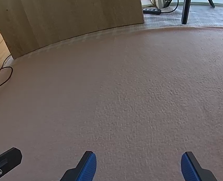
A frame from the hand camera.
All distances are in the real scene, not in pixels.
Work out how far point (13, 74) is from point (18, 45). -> About 5.4 in.
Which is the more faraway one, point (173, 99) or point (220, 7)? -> Point (220, 7).
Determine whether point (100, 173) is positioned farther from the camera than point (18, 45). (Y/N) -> N.
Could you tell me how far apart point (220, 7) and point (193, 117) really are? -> About 19.0 in.
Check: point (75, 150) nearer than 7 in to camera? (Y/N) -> N.
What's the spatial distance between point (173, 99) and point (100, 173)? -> About 6.3 in.
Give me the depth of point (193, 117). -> About 8.4 in.
